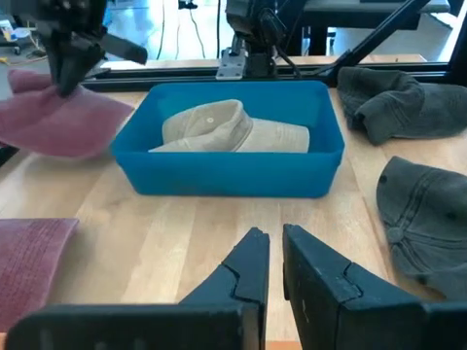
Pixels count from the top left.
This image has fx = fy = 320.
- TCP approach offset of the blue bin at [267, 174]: 219 mm
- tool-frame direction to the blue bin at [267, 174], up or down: down
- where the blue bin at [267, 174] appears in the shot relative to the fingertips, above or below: above
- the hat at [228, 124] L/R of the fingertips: left
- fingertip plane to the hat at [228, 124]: 268 mm
